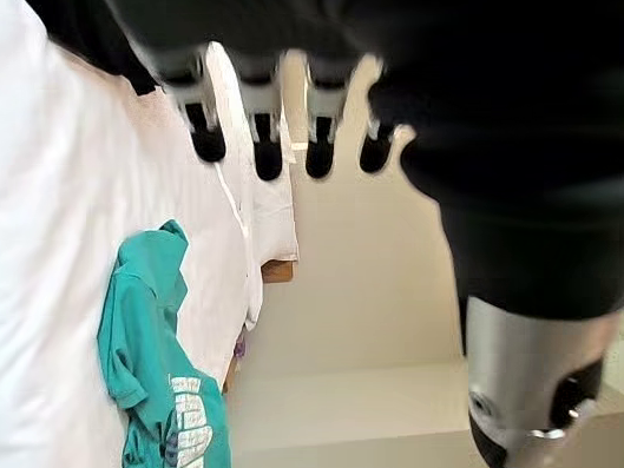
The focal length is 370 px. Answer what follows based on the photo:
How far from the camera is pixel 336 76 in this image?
115mm

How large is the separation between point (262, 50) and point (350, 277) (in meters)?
1.424

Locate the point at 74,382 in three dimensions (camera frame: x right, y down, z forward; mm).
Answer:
(-201, 127, 324)

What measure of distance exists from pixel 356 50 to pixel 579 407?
102 mm

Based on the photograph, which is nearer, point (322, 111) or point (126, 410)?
point (322, 111)

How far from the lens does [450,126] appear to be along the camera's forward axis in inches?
2.54

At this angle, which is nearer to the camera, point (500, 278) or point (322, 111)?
point (500, 278)

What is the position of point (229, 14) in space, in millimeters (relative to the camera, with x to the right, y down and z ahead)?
(-16, -43, 75)

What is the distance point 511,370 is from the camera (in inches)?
3.57

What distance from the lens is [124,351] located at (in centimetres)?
36.8

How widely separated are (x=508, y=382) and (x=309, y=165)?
0.409 feet

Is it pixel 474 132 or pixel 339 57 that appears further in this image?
pixel 339 57

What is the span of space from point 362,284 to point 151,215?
1.087m

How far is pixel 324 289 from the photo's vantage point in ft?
4.848

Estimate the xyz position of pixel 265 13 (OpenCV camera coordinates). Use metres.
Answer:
(-0.009, -0.043, 0.074)

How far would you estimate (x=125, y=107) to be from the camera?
0.454 meters

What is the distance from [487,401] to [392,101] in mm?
85

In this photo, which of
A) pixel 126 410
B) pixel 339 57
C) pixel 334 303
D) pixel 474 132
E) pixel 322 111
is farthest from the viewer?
pixel 334 303

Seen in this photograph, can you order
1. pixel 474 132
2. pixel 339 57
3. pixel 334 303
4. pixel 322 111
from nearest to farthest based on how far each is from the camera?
pixel 474 132 → pixel 339 57 → pixel 322 111 → pixel 334 303

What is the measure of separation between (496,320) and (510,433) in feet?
0.141

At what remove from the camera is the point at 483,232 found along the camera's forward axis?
0.240 feet

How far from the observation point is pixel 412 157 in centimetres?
7.5

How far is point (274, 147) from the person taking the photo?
16.8cm
